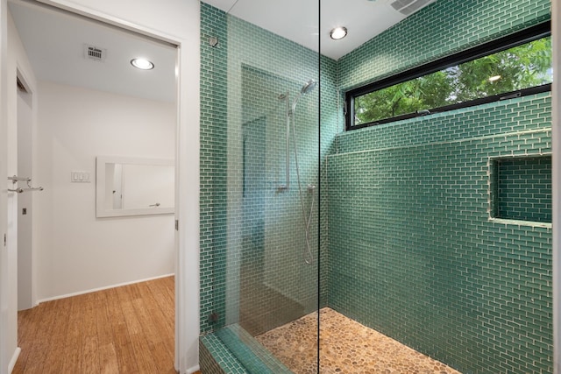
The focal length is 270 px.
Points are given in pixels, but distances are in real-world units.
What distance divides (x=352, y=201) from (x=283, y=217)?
0.88 metres

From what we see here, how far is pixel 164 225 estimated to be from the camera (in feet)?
11.2

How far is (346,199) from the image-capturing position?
2.31m

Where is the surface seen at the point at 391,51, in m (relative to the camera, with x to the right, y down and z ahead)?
(0.86, -1.06, 2.08)

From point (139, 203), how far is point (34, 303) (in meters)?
1.31

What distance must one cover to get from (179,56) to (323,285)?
7.04 ft

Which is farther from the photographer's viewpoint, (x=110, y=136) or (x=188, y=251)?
(x=110, y=136)

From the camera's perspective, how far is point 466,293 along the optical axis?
158 centimetres

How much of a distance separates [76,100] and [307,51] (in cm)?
267

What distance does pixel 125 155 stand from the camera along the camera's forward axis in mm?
3125

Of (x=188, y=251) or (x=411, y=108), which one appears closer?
(x=188, y=251)

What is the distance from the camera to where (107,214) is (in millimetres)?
2998

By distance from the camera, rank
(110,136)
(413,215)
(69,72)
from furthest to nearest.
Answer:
1. (110,136)
2. (69,72)
3. (413,215)

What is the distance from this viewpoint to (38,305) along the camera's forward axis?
2559 millimetres

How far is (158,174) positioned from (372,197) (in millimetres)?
2613

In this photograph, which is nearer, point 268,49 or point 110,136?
point 268,49

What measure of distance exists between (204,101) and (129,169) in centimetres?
198

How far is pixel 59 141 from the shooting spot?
8.99 feet

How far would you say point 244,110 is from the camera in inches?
66.4

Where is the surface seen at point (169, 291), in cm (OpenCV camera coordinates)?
(-122, 115, 294)

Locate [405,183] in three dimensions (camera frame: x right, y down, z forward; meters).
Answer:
(0.89, -0.02, 1.89)

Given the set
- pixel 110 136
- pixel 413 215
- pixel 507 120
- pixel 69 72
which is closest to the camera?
pixel 507 120

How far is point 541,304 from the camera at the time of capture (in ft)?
4.31
